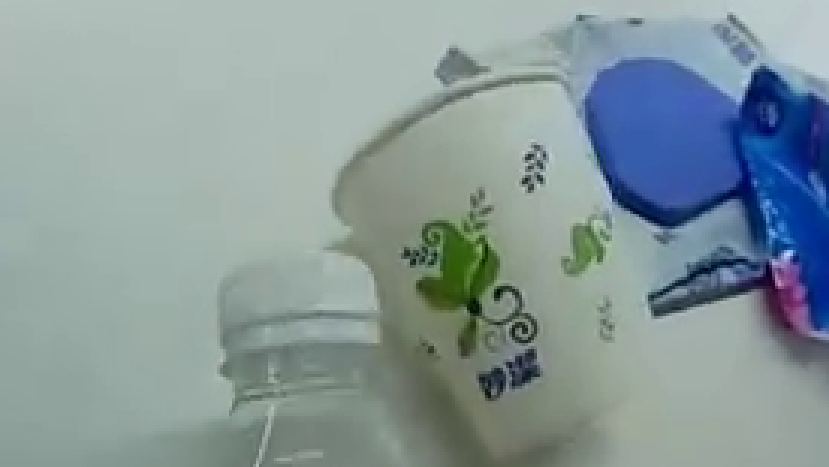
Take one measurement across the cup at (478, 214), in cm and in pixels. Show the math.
Actual size ~ 8.3 cm
Endpoints: (429, 98), (571, 430)
Apparent size = sqrt((571 - 429)**2 + (430 - 98)**2) = 361 px
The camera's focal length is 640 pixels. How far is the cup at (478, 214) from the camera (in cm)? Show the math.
Distance from the camera = focal length * actual size / apparent size = 640 * 8.3 / 361 = 14.7 cm
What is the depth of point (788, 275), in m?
0.213
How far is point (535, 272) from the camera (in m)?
0.136
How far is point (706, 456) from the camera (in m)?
0.188
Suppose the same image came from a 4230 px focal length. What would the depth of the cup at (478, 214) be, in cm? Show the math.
Distance from the camera = focal length * actual size / apparent size = 4230 * 8.3 / 361 = 97.3 cm
